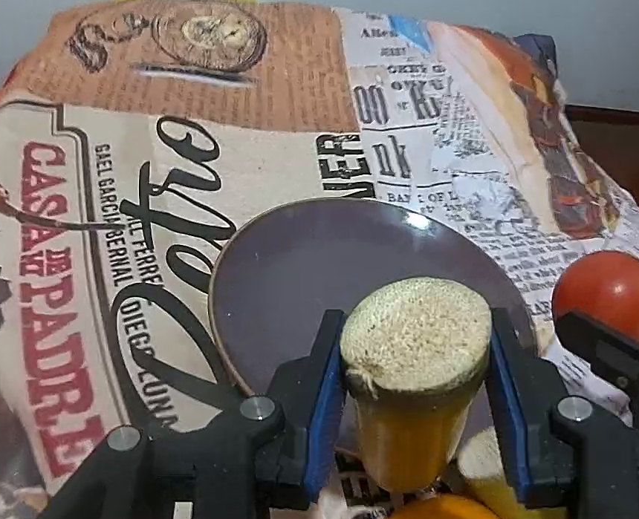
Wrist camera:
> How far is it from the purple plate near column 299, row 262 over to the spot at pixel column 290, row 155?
12.9 cm.
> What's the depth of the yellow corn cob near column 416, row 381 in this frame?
9.6 cm.
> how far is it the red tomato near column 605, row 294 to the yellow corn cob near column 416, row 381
10.1 cm.
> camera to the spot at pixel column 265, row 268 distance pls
27.3 cm.
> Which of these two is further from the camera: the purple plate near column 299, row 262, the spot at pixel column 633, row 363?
The purple plate near column 299, row 262.
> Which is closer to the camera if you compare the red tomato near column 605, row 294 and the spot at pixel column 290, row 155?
The red tomato near column 605, row 294.
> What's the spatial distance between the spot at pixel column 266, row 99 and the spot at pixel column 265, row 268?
21.2 cm.
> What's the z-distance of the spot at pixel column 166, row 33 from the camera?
41.4 cm.
